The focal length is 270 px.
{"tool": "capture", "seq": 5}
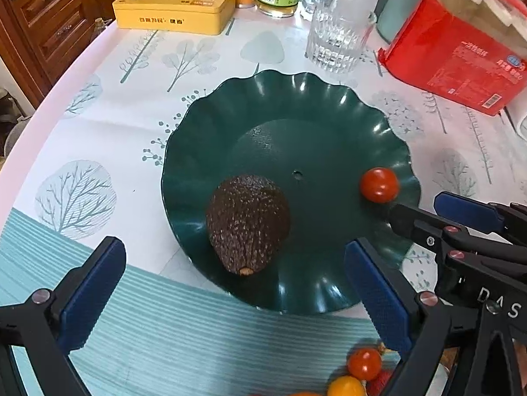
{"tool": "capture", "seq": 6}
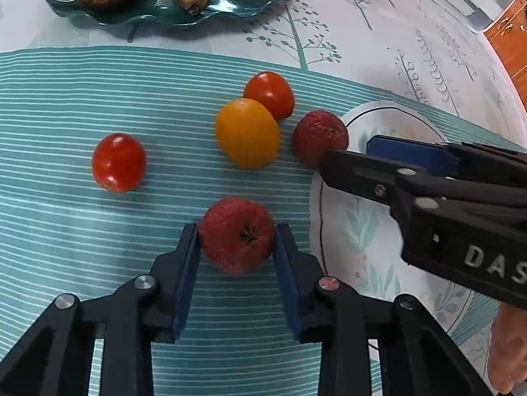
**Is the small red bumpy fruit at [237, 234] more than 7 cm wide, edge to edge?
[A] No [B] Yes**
[A] No

